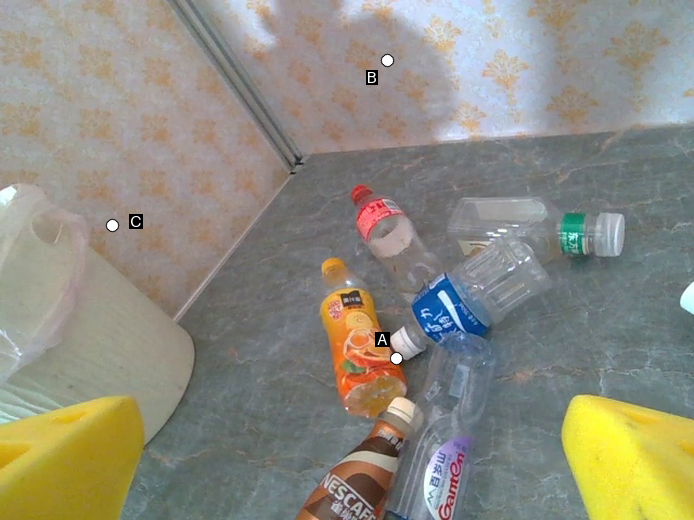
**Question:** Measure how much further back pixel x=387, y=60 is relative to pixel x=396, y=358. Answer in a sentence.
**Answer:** It's 6.9 inches deeper.

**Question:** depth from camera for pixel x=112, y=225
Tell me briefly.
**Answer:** Somewhere near 27.5 inches.

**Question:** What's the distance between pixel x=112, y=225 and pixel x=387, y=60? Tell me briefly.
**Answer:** approx 20.3 inches

